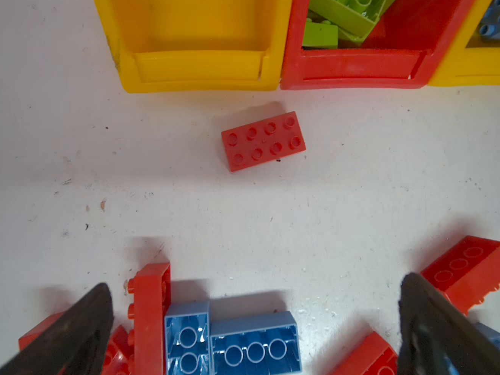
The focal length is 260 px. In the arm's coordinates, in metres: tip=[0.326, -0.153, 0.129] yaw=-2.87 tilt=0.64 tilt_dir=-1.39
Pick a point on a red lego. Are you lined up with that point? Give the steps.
Red lego: pixel (259, 142)
Going straight down, the gripper lands at: (221, 246)
Gap right in the image ≈ 0.029 m
Gap up in the image ≈ 0.079 m
Image right, in the arm's axes = (cos(yaw), sin(yaw)) = (cos(-2.87), sin(-2.87)) = (-0.963, -0.268)
Image up, in the arm's axes = (-sin(yaw), cos(yaw)) = (0.268, -0.963)
Move = gap right · image right + gap up · image up = 0.029 · (-0.963, -0.268) + 0.079 · (0.268, -0.963) = (-0.007, -0.084) m
Goal = tip + move = (0.326, -0.153) + (-0.007, -0.084) = (0.319, -0.237) m
Length of the move = √((-0.007)² + (-0.084)²) = 0.084 m
Lined up (within 0.02 m)? 0.084 ≥ 0.02, so no
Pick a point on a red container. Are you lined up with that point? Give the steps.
Red container: pixel (401, 53)
Going straight down, the gripper lands at: (221, 246)
Gap right in the image ≈ 0.131 m
Gap up in the image ≈ 0.137 m
Image right, in the arm's axes = (cos(yaw), sin(yaw)) = (cos(-2.87), sin(-2.87)) = (-0.963, -0.268)
Image up, in the arm's axes = (-sin(yaw), cos(yaw)) = (0.268, -0.963)
Move = gap right · image right + gap up · image up = 0.131 · (-0.963, -0.268) + 0.137 · (0.268, -0.963) = (-0.089, -0.167) m
Goal = tip + move = (0.326, -0.153) + (-0.089, -0.167) = (0.237, -0.320) m
Length of the move = √((-0.089)² + (-0.167)²) = 0.189 m
Lined up (within 0.02 m)? 0.189 ≥ 0.02, so no
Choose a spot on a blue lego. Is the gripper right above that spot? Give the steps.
Blue lego: pixel (254, 344)
Going straight down, the gripper lands at: (221, 246)
Gap right in the image ≈ 0.024 m
Gap up in the image ≈ -0.066 m
Image right, in the arm's axes = (cos(yaw), sin(yaw)) = (cos(-2.87), sin(-2.87)) = (-0.963, -0.268)
Image up, in the arm's axes = (-sin(yaw), cos(yaw)) = (0.268, -0.963)
Move = gap right · image right + gap up · image up = 0.024 · (-0.963, -0.268) + (-0.066) · (0.268, -0.963) = (-0.041, 0.057) m
Goal = tip + move = (0.326, -0.153) + (-0.041, 0.057) = (0.285, -0.096) m
Length of the move = √((-0.041)² + 0.057²) = 0.070 m
Lined up (within 0.02 m)? 0.070 ≥ 0.02, so no
